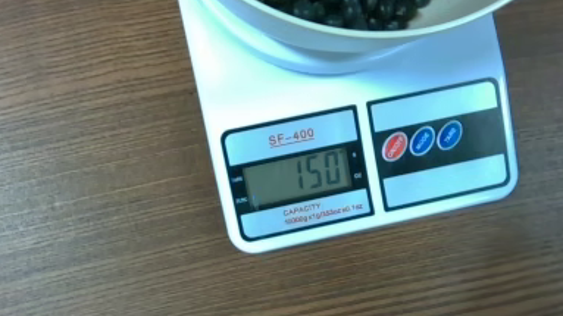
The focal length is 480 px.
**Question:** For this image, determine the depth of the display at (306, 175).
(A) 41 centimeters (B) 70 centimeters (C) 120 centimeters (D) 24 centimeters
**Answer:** D

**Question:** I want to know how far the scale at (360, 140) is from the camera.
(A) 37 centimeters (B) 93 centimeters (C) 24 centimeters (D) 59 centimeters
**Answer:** C

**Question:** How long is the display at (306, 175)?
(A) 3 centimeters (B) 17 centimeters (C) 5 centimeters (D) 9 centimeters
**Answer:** C

